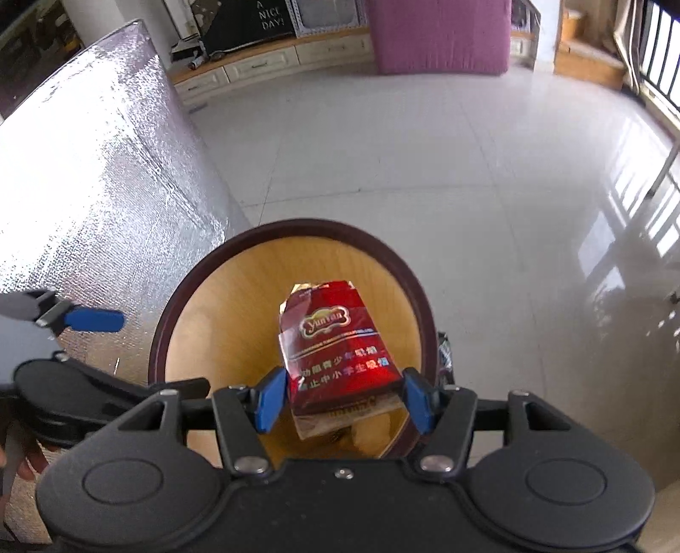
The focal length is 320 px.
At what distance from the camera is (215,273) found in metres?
0.294

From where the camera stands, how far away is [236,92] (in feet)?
5.459

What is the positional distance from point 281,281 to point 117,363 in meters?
0.219

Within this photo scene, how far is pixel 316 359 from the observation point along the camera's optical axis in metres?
0.132

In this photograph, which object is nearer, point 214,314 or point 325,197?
point 214,314

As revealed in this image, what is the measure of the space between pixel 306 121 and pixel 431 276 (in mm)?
967

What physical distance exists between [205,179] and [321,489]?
0.545 meters

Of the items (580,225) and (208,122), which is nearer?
(580,225)

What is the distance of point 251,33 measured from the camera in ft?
4.499

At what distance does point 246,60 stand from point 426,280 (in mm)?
1755

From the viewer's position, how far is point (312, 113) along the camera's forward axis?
1.318 meters

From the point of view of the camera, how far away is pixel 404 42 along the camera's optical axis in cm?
120.9

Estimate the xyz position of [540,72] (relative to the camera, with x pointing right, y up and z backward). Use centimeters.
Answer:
(119.8, 138.6, -133.3)

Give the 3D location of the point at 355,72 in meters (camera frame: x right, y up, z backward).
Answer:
(0.040, 1.264, -1.487)

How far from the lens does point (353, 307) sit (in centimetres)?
15.1

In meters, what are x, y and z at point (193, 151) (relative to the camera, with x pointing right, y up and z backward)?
(-0.260, 0.240, -0.447)

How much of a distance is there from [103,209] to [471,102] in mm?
1484

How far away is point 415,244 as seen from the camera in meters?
0.885

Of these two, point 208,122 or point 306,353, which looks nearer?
point 306,353

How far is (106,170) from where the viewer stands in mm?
268

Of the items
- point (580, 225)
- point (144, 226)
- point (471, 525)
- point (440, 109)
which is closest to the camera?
point (471, 525)

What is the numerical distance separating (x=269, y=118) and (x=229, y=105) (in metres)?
0.460

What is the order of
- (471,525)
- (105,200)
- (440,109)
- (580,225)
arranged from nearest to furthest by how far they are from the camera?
1. (471,525)
2. (105,200)
3. (580,225)
4. (440,109)
